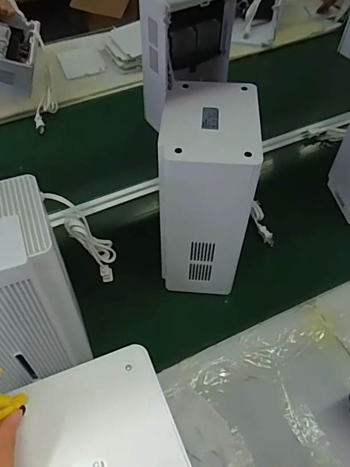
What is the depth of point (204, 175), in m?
0.636
